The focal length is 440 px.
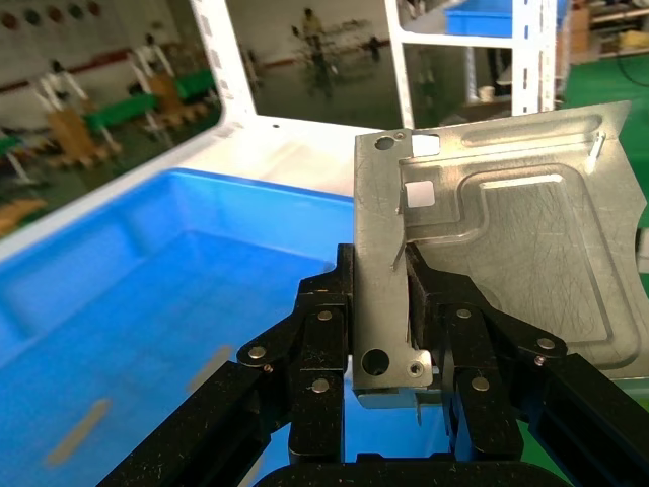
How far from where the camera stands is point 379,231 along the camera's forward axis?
0.165 meters

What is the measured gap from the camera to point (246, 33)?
5387 mm

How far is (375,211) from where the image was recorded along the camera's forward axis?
0.170m

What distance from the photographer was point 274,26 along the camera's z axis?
5.360 metres

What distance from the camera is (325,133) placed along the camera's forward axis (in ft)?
2.577
